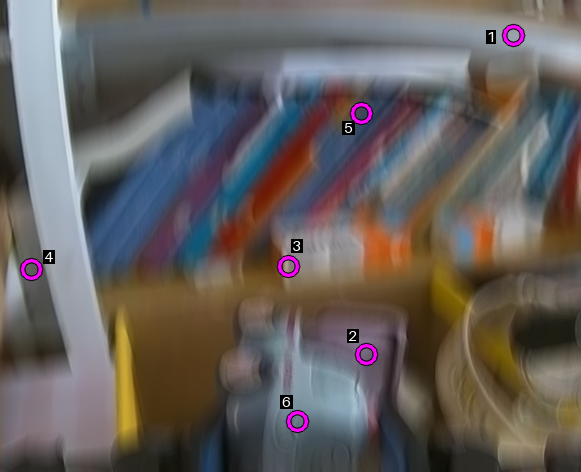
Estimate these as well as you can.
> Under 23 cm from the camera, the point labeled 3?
Nope
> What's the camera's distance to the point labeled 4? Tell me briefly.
The point labeled 4 sits about 52.4 cm away.
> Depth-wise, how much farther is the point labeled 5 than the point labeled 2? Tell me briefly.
The point labeled 5 is farther by 42.8 cm.
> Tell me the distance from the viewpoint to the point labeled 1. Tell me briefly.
Depth: 62.3 cm.
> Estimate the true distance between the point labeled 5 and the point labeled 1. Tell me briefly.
Just about 25.0 cm.
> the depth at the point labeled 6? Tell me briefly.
About 11.6 cm.
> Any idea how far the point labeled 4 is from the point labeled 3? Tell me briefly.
Best guess: 27.1 cm.
